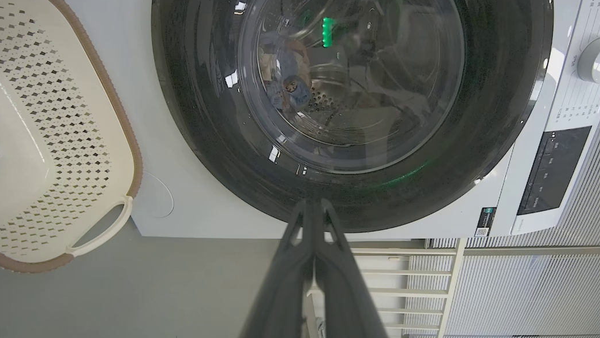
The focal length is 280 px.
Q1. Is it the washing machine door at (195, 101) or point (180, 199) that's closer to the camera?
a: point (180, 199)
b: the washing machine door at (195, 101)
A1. b

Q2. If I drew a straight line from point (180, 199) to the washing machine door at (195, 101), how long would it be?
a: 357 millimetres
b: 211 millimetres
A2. b

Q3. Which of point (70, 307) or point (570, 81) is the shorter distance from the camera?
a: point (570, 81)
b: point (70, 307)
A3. a

